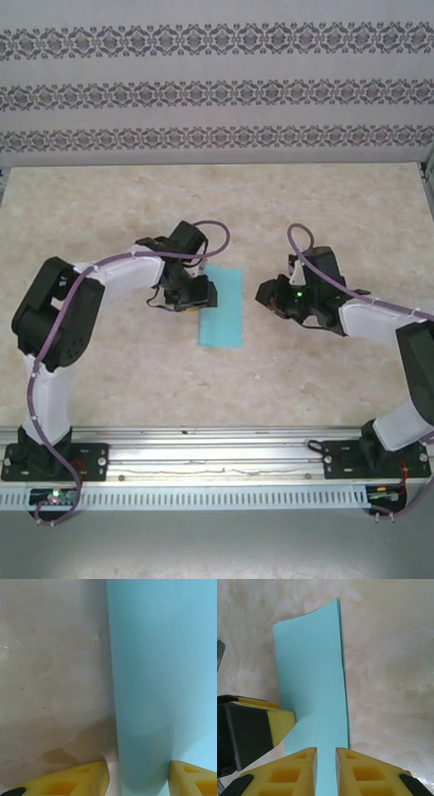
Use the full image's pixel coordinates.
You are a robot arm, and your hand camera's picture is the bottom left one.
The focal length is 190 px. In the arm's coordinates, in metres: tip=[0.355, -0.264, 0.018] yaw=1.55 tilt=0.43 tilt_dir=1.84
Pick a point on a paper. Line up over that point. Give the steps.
Paper: pixel (192, 677)
Going straight down, the gripper lands at: (133, 766)
Error right in the picture ≈ 0.029 m
Error up in the picture ≈ 0.043 m
Picture right, in the arm's axes = (cos(yaw), sin(yaw)) = (cos(1.55), sin(1.55)) = (0.021, 1.000)
Picture up, in the arm's axes = (-sin(yaw), cos(yaw)) = (-1.000, 0.021)
Move = error right × picture right + error up × picture up = 0.029 × (0.021, 1.000) + 0.043 × (-1.000, 0.021) = (-0.042, 0.030) m
Target = tip + move = (0.355, -0.264) + (-0.042, 0.030) = (0.313, -0.234) m
Distance to move = √((-0.042)² + 0.030²) = 0.052 m
Lined up already (within 0.02 m)? 0.052 ≥ 0.02, so no
